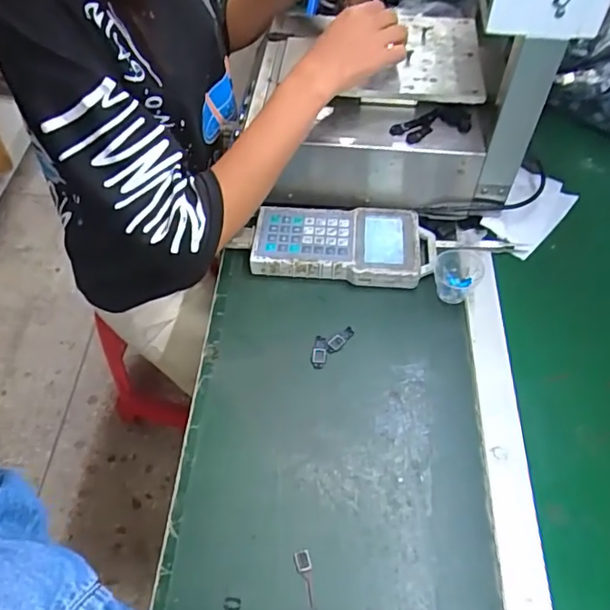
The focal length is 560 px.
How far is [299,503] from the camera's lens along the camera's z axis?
0.529 metres

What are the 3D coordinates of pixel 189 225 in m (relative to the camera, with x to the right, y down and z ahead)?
(-0.123, -0.084, 0.590)

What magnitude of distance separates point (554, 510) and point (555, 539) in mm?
26

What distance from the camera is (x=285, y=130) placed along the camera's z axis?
0.626 metres

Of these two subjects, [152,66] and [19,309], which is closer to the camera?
[152,66]

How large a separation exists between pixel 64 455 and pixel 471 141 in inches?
44.00

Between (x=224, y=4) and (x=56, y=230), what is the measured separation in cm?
95.8

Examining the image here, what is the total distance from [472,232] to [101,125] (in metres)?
0.463

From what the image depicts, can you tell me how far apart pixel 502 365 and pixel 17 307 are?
4.425 feet

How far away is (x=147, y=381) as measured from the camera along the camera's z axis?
1.317 metres

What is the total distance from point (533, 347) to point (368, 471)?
24.5 centimetres

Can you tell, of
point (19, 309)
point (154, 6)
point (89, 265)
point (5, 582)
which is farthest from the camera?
point (19, 309)

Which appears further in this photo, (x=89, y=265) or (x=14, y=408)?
(x=14, y=408)

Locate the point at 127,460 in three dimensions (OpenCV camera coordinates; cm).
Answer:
(-40.2, 35.2, 126.1)

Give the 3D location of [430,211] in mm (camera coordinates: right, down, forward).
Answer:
(164, -122, 725)

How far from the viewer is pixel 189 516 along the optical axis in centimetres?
51.7

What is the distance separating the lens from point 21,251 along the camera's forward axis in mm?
1612

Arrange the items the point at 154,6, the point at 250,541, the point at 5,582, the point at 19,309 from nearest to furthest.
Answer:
the point at 5,582 → the point at 250,541 → the point at 154,6 → the point at 19,309

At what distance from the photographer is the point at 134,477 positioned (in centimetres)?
124.8

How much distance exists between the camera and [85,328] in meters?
1.441

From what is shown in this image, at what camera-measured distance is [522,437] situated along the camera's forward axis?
56.6 centimetres

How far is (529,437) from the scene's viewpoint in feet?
1.856

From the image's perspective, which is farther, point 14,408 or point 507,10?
point 14,408
